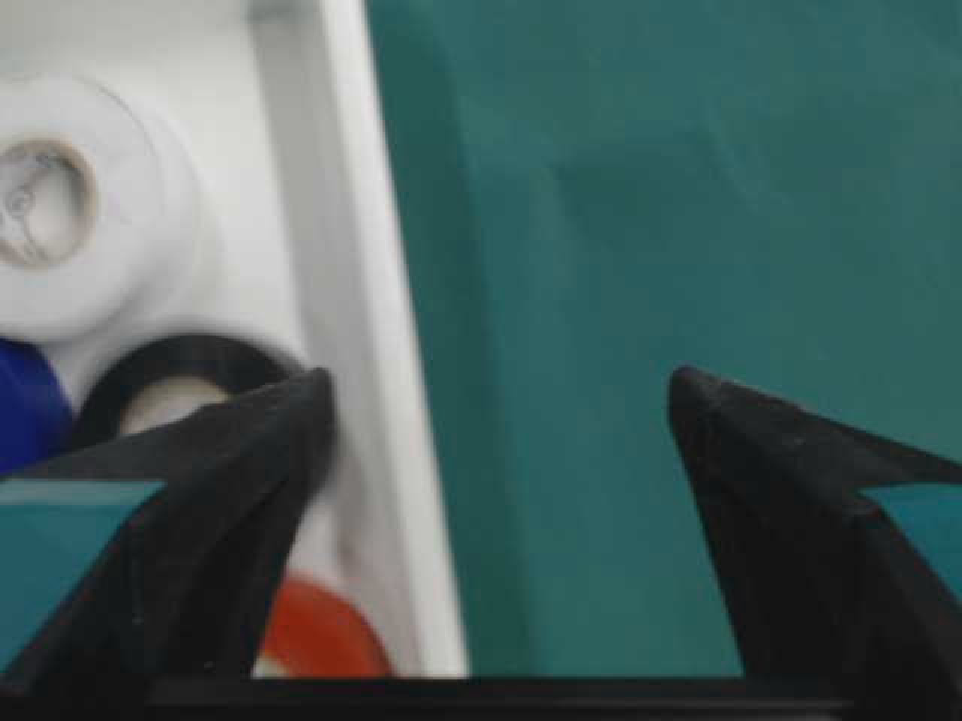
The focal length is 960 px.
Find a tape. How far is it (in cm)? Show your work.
Position in the image: (98, 184)
Opposite edges: (99, 86), (99, 323)
Size in the image = 323 - 86 = 237 px
True size ~ 6.6 cm
Distance from the camera = focal length * true size / size in the image = 960 * 6.6 / 237 = 26.7 cm
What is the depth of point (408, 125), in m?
0.271
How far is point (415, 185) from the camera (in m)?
0.270
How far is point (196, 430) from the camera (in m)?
0.125
